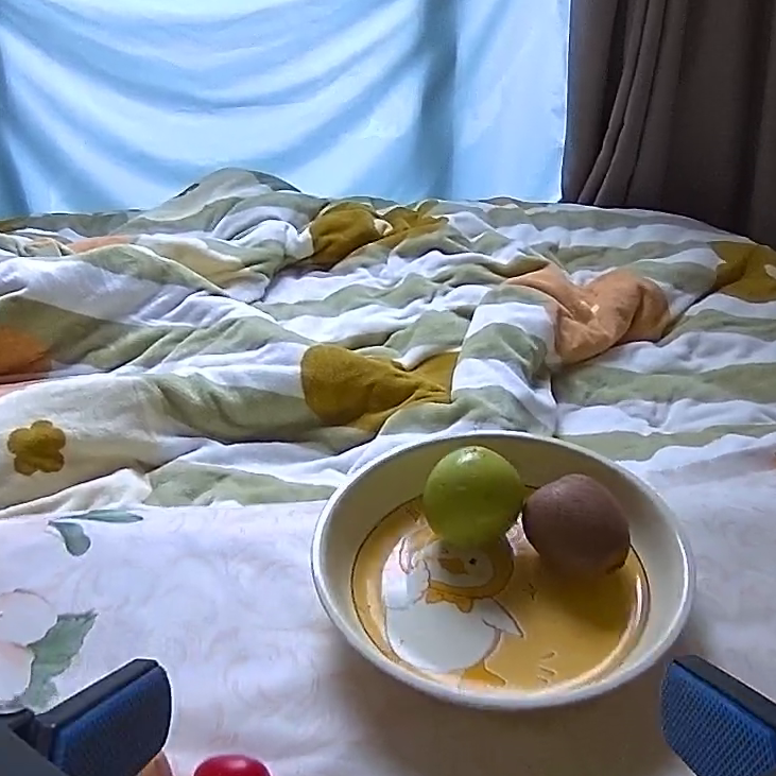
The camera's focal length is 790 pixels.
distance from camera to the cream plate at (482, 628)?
39.0 centimetres
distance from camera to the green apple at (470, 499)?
41.0 centimetres
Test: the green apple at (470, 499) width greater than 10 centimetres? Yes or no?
no
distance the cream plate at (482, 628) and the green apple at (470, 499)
6.7 centimetres
